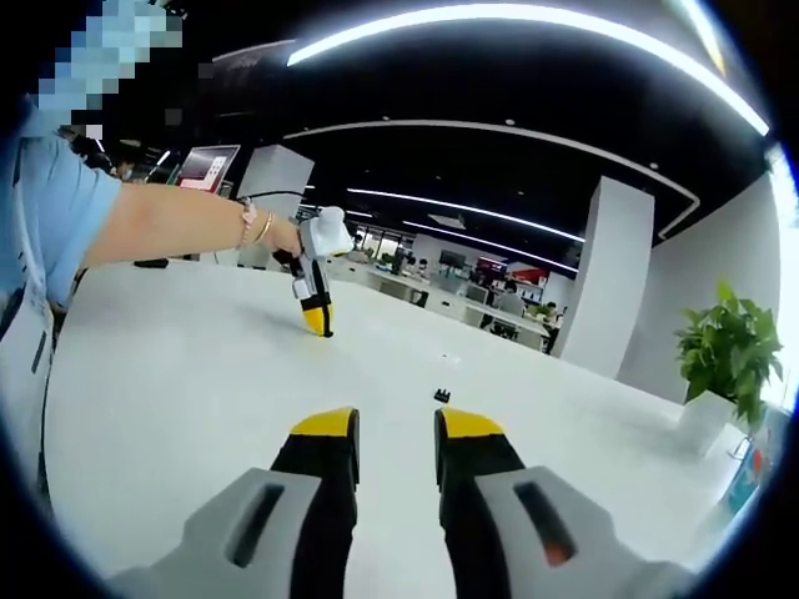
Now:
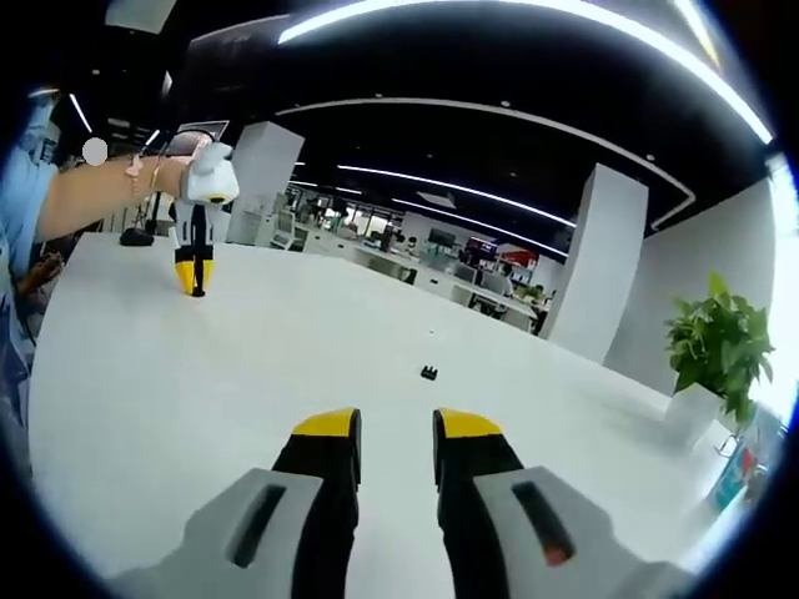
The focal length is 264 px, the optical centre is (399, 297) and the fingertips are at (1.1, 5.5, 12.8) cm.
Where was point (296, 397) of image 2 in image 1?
[304, 409]
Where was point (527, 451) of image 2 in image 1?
[532, 457]
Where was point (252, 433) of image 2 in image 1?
[261, 446]
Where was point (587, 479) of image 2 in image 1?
[596, 490]
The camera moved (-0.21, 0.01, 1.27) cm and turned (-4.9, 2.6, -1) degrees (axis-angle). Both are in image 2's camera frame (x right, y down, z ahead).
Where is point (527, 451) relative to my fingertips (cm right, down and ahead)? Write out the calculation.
Same point in image 1: (532, 457)
Lens distortion: too large to triangulate
Depth ~ 21.4 cm
Right of the camera ~ 13.2 cm
Down from the camera ~ 15.8 cm
Offset = (right, down, depth) - fingertips = (13.2, 15.8, 21.4) - (1.1, 5.5, 12.8) = (12.1, 10.3, 8.6) cm
Would the fingertips close on that exact spot? no
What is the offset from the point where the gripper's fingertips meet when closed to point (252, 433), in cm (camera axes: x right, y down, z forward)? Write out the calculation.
Same point in image 1: (261, 446)
Lens distortion: too large to triangulate
Depth ~ 14.3 cm
Right of the camera ~ -10.1 cm
Down from the camera ~ 9.4 cm
Offset = (right, down, depth) - fingertips = (-10.1, 9.4, 14.3) - (1.1, 5.5, 12.8) = (-11.2, 3.9, 1.5) cm
Would the fingertips close on that exact spot? no
